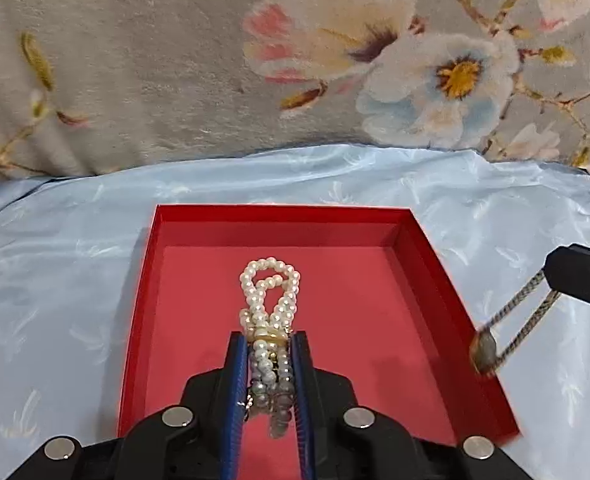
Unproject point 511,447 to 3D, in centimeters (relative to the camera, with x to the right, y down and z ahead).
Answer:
(17.0, 15.8, 23.6)

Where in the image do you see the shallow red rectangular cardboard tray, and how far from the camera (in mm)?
(400, 336), 313 mm

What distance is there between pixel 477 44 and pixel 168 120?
1.231ft

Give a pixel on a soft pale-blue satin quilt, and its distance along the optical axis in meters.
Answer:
(14, 336), 0.252 meters

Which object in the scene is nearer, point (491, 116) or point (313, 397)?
point (313, 397)

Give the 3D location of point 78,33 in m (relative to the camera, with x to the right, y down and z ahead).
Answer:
(-0.205, -0.201, 0.296)

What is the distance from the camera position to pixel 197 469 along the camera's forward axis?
61 millimetres

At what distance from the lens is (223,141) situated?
44.7cm

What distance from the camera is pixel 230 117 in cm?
42.4

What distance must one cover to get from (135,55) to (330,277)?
0.951ft

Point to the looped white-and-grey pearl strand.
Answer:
[270,311]

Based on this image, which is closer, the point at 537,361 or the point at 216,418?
the point at 216,418

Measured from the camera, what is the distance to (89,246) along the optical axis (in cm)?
33.2

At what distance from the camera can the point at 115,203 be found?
0.38 metres

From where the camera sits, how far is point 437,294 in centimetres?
31.6

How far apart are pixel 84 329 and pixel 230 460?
266 millimetres

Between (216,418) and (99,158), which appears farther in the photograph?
(99,158)

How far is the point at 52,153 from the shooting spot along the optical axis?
38.6 cm

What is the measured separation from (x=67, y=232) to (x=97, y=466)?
13.24 inches

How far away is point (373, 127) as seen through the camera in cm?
47.2
